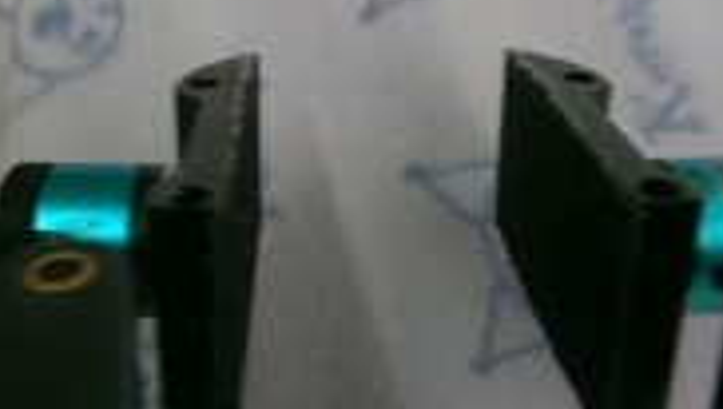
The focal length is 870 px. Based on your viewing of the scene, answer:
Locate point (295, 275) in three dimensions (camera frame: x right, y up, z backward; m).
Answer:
(-0.009, -0.009, -0.117)

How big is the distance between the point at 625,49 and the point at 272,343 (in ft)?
0.219

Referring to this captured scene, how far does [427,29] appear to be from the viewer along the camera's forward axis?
0.428 feet

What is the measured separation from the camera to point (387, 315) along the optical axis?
0.379ft

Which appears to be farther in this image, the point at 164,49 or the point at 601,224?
the point at 164,49

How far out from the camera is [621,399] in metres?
0.077

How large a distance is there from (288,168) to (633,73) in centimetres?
5.2

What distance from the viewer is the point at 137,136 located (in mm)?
109

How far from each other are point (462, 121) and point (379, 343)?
0.111ft

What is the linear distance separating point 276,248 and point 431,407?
2.8 centimetres

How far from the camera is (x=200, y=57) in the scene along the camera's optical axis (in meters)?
0.128

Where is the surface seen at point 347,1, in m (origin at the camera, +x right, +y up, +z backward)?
(-0.002, 0.032, -0.132)

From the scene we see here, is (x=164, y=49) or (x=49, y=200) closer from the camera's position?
(x=49, y=200)

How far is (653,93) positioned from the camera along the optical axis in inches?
5.00

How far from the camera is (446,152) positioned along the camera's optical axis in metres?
0.123

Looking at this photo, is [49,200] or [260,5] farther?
[260,5]

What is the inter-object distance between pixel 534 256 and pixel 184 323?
37mm

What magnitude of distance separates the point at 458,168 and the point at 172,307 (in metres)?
0.058

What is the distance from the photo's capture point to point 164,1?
13.2 centimetres

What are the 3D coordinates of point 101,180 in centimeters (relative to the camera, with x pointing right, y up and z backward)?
(-2.4, 0.2, -8.0)

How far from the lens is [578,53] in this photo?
12.9cm
